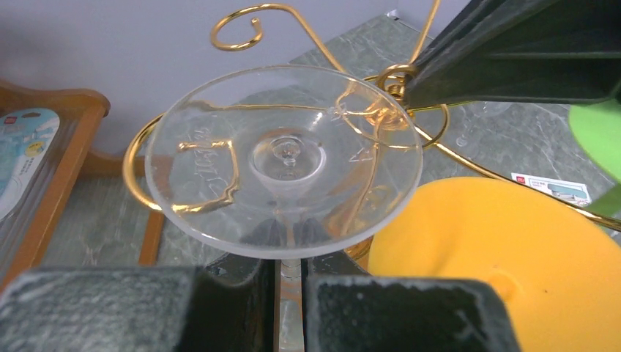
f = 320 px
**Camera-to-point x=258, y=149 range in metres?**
Approx. 0.089 metres.

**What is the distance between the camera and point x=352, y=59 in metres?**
Approx. 0.715 metres.

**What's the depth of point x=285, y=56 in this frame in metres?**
Approx. 0.694 metres.

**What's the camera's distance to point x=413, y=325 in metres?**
Approx. 0.031 metres.

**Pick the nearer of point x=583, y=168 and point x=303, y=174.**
Point x=303, y=174.

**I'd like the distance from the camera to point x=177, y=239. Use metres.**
Approx. 0.463 metres.

